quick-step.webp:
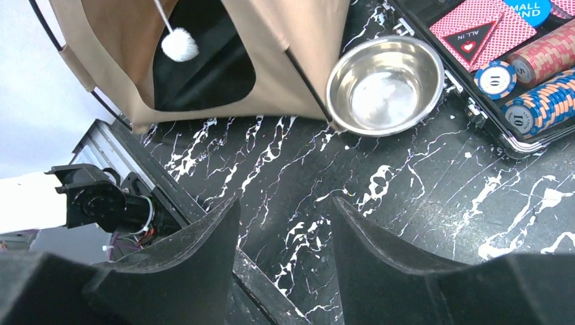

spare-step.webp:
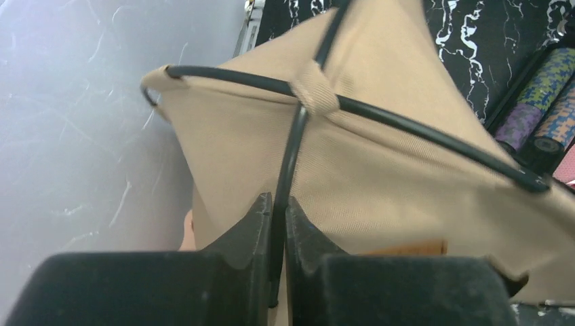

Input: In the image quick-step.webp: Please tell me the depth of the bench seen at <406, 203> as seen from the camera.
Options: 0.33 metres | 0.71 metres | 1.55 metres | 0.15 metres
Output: 0.33 metres
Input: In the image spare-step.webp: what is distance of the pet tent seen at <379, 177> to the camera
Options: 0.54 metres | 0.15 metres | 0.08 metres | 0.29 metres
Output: 0.15 metres
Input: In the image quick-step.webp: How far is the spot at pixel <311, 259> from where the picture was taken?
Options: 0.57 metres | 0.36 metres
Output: 0.36 metres
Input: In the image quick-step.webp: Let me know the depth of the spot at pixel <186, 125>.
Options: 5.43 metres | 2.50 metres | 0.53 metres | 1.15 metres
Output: 0.53 metres
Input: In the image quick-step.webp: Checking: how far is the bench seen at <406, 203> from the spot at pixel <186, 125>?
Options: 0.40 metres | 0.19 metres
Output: 0.40 metres
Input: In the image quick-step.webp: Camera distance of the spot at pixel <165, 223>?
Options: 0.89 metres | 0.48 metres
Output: 0.48 metres
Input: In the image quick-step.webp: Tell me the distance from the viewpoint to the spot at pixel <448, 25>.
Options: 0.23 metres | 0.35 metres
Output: 0.35 metres
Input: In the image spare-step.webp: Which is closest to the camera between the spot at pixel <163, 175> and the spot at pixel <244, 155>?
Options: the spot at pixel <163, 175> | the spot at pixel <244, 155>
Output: the spot at pixel <244, 155>
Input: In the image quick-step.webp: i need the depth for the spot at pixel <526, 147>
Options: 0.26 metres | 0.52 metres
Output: 0.26 metres
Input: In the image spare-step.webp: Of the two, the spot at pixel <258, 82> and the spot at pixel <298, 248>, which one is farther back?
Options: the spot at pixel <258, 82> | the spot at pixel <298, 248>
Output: the spot at pixel <258, 82>
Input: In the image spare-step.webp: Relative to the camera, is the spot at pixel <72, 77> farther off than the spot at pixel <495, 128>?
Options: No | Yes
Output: No
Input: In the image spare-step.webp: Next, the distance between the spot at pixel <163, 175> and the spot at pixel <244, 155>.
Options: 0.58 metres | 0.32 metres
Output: 0.32 metres
